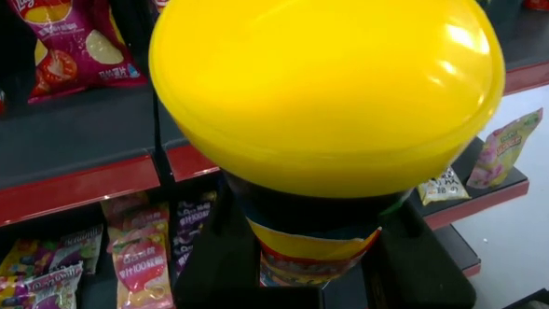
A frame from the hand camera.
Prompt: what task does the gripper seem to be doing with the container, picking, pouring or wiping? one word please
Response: picking

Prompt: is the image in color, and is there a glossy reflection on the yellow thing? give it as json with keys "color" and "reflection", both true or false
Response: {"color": true, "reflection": true}

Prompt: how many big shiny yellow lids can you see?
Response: there's one big shiny yellow lid.

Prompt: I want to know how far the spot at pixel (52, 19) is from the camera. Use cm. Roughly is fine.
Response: Approx. 41 centimetres

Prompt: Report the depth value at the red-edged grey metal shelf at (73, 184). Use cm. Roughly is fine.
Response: Approx. 34 centimetres

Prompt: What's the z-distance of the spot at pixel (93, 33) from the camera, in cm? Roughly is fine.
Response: Approx. 43 centimetres

